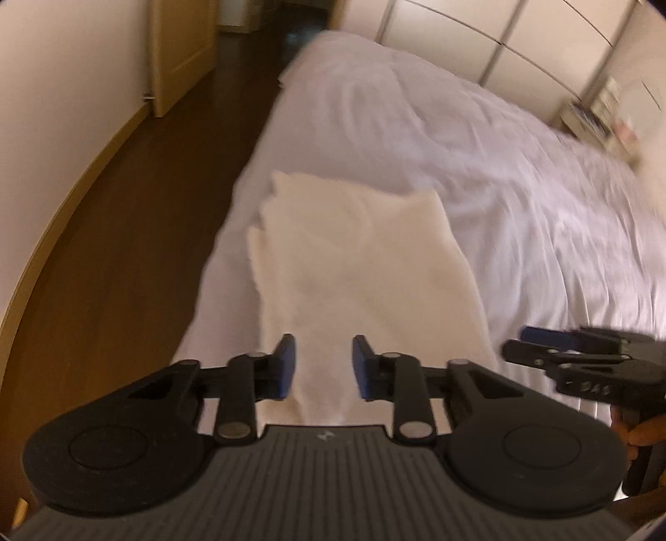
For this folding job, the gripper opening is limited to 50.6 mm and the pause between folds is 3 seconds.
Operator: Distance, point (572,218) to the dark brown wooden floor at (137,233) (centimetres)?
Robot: 141.9 cm.
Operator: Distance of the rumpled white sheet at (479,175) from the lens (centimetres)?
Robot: 51.9 cm.
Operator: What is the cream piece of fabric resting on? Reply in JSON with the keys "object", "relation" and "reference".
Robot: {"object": "cream fabric", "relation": "on", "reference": "bed"}
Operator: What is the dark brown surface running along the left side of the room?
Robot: A wooden floor
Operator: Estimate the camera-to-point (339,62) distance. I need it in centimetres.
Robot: 67.9 cm.
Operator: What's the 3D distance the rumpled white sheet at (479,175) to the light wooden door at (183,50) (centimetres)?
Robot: 176.6 cm.
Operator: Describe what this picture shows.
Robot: A black gripper is held over a bed where a cream piece of fabric lies on a rumpled pale sheet, with a second gripper held by a hand at the right.
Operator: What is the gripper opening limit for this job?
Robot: 50.6 mm
